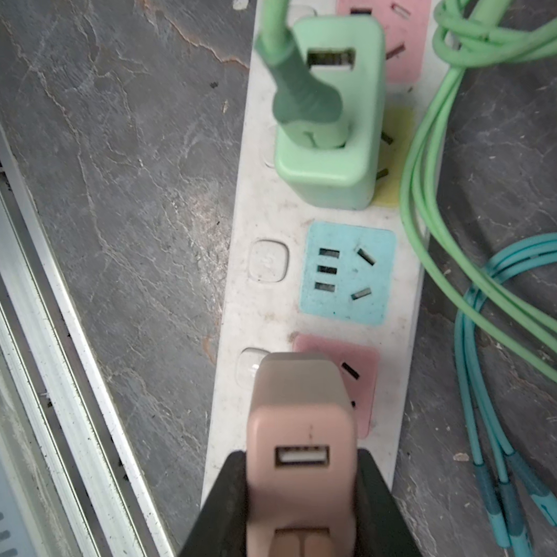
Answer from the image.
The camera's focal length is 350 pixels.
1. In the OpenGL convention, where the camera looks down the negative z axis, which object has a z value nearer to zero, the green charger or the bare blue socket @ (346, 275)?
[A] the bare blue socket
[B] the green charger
[B]
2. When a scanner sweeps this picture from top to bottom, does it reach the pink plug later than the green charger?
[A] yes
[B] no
[A]
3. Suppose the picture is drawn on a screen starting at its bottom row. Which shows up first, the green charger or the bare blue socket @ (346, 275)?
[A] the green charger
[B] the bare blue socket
[B]
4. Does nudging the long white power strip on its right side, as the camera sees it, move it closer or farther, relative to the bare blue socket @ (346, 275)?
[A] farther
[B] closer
[A]
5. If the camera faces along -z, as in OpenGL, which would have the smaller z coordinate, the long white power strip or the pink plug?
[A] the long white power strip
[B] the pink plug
[A]
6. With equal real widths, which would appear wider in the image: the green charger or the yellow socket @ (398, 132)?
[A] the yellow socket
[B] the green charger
[B]
